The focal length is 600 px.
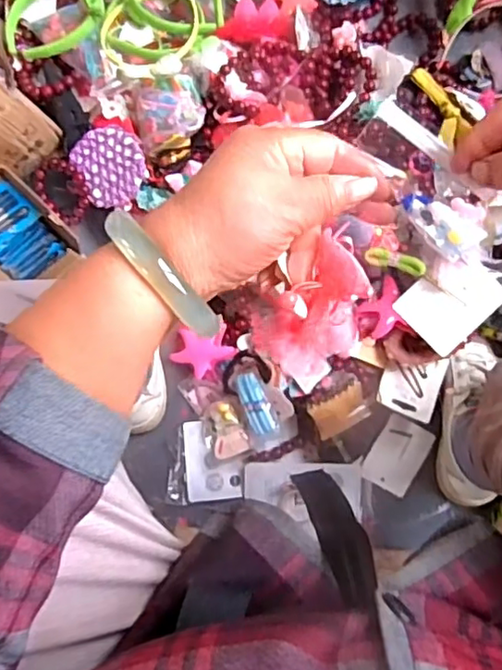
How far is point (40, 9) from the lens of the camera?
777 millimetres

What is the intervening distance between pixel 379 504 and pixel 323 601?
0.43m

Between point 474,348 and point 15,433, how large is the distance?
587 mm

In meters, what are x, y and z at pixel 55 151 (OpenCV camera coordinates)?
(-0.253, -0.239, 0.763)

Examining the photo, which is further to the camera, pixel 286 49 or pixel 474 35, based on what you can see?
pixel 474 35

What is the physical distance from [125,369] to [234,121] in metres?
0.52

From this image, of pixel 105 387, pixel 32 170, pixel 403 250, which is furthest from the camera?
pixel 32 170

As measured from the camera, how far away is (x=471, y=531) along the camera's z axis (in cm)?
35.9

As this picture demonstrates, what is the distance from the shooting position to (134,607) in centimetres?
37.3

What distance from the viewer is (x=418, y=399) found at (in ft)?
2.33

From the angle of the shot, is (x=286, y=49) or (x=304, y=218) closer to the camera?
(x=304, y=218)

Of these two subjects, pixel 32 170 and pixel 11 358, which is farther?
pixel 32 170

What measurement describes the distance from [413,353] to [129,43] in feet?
1.71

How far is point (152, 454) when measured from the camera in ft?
2.50

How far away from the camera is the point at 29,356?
0.821ft

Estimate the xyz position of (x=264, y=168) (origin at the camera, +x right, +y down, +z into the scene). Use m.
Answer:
(0.006, -0.076, 0.266)

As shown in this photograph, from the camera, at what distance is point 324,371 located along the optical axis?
701 millimetres

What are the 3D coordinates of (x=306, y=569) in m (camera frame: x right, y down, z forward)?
(0.032, 0.130, 0.352)

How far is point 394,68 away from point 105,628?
633 mm

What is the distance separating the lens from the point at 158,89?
72.0 cm

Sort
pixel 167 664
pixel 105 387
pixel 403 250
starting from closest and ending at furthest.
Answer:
pixel 167 664
pixel 105 387
pixel 403 250

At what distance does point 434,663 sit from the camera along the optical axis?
0.23 m

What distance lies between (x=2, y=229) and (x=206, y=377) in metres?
0.29
